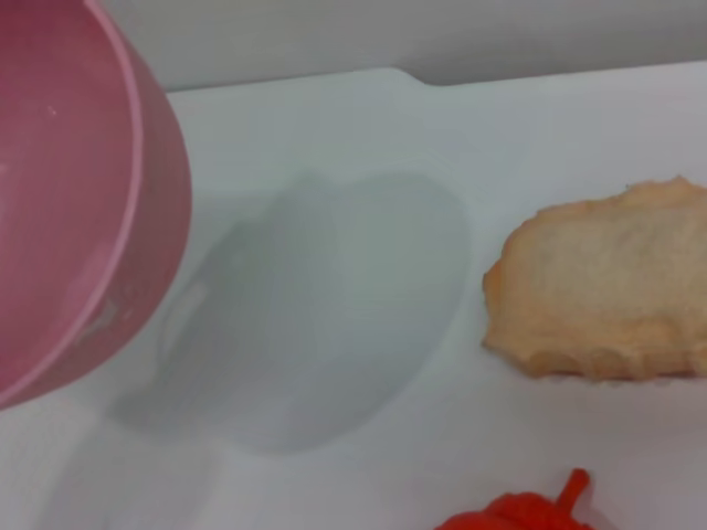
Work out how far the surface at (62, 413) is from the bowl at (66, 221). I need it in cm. 15.9 cm
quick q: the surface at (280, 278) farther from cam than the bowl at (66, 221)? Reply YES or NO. YES
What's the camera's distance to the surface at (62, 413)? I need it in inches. Around 14.7 in.
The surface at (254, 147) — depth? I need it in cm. Around 45.0 cm.
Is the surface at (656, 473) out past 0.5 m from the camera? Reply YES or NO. NO
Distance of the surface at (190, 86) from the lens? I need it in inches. Close to 21.8 in.
